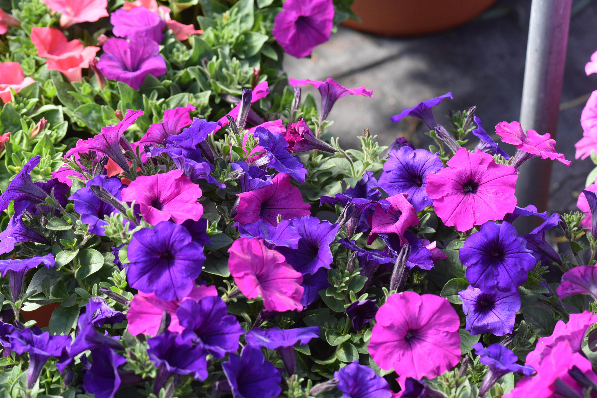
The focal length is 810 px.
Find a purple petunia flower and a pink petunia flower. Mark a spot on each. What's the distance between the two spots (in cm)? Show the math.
Purple petunia flower: at (497, 258), depth ≈ 63.8 cm
Pink petunia flower: at (416, 335), depth ≈ 59.9 cm
Difference in the image plane ≈ 8.8 cm
Depth difference = 63.8 - 59.9 = 3.9 cm
Straight-line distance = sqrt(difference in the image plane^2 + depth difference^2) = sqrt(8.8^2 + 3.9^2) = 9.6 cm
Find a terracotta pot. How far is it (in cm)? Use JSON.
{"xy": [40, 314], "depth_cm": 74.0}
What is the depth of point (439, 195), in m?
0.649
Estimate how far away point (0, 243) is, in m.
0.650
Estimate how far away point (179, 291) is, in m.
0.580
